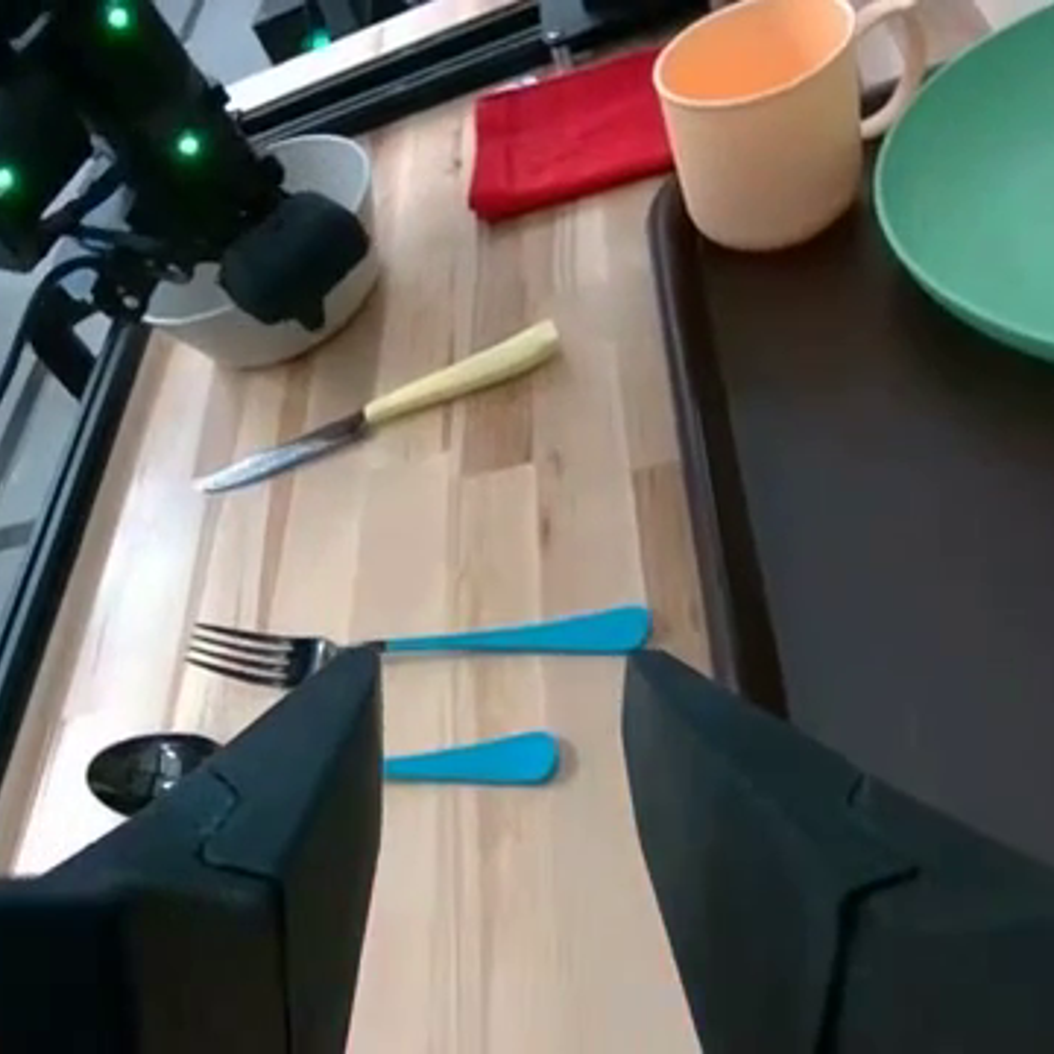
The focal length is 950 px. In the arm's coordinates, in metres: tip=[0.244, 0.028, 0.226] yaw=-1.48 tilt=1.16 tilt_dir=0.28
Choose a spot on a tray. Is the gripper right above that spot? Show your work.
Tray: pixel (1032, 551)
Where the gripper would land: below the picture
Offset right in the picture ≈ 0.123 m
Offset up in the picture ≈ 0.159 m
Picture right, in the arm's axes = (cos(yaw), sin(yaw)) = (cos(-1.48), sin(-1.48)) = (0.091, -0.996)
Picture up, in the arm's axes = (-sin(yaw), cos(yaw)) = (0.996, 0.091)
Move = offset right * picture right + offset up * picture up = 0.123 * (0.091, -0.996) + 0.159 * (0.996, 0.091) = (0.170, -0.108) m
New position = tip + move = (0.244, 0.028) + (0.170, -0.108) = (0.414, -0.080) m
Length of the move = sqrt(0.170^2 + (-0.108)^2) = 0.201 m
Lined up (within 0.02 m)? 0.201 >= 0.02, so no
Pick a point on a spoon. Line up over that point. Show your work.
Spoon: pixel (141, 765)
Where the gripper would land: below the picture
Offset right in the picture ≈ -0.224 m
Offset up in the picture ≈ 0.146 m
Picture right, in the arm's axes = (cos(yaw), sin(yaw)) = (cos(-1.48), sin(-1.48)) = (0.091, -0.996)
Picture up, in the arm's axes = (-sin(yaw), cos(yaw)) = (0.996, 0.091)
Move = offset right * picture right + offset up * picture up = -0.224 * (0.091, -0.996) + 0.146 * (0.996, 0.091) = (0.125, 0.236) m
New position = tip + move = (0.244, 0.028) + (0.125, 0.236) = (0.369, 0.264) m
Length of the move = sqrt(0.125^2 + 0.236^2) = 0.267 m
Lined up already (within 0.02 m)? 0.267 >= 0.02, so no
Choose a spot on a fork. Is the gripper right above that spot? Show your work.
Fork: pixel (270, 660)
Where the gripper would land: below the picture
Offset right in the picture ≈ -0.177 m
Offset up in the picture ≈ 0.197 m
Picture right, in the arm's axes = (cos(yaw), sin(yaw)) = (cos(-1.48), sin(-1.48)) = (0.091, -0.996)
Picture up, in the arm's axes = (-sin(yaw), cos(yaw)) = (0.996, 0.091)
Move = offset right * picture right + offset up * picture up = -0.177 * (0.091, -0.996) + 0.197 * (0.996, 0.091) = (0.180, 0.194) m
New position = tip + move = (0.244, 0.028) + (0.180, 0.194) = (0.424, 0.222) m
Length of the move = sqrt(0.180^2 + 0.194^2) = 0.265 m
Lined up (within 0.02 m)? 0.265 >= 0.02, so no
